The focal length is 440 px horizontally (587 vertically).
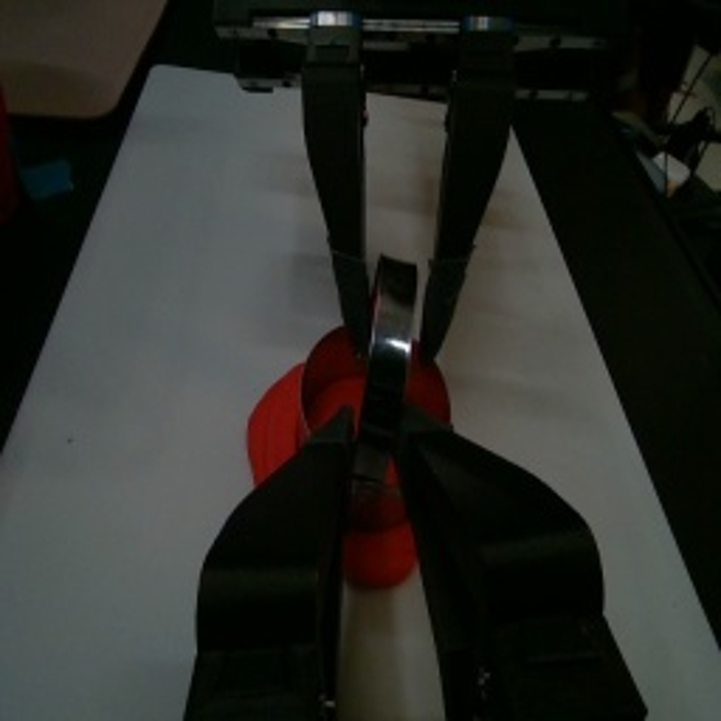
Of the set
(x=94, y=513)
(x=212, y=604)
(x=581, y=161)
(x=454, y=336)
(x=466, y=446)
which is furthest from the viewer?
(x=581, y=161)

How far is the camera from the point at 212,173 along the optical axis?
0.808 ft

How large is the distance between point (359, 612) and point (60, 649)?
3.81 inches

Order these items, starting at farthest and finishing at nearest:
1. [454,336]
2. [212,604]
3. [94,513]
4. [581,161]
1. [581,161]
2. [454,336]
3. [94,513]
4. [212,604]

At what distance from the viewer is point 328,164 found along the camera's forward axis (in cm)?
15.9

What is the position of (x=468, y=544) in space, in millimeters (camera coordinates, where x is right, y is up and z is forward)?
(19, -24, 78)

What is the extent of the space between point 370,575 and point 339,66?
13.4 centimetres

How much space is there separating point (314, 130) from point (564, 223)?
0.598 feet

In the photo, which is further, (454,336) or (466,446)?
(454,336)

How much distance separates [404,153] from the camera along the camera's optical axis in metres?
0.281

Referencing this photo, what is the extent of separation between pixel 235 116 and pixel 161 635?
223 millimetres

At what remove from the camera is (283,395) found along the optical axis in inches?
6.94

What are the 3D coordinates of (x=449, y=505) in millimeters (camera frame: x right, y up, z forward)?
(18, -22, 88)

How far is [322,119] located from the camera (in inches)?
6.09

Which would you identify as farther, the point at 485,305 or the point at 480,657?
the point at 485,305

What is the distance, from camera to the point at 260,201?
0.788 ft

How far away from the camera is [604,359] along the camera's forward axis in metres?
0.225

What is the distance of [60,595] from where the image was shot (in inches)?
5.69

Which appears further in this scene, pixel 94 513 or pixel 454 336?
pixel 454 336

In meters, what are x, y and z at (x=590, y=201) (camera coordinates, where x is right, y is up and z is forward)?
(0.150, 0.078, 0.285)

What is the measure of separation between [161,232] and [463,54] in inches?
6.15

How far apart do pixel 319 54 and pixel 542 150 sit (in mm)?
209

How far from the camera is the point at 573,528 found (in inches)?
2.95
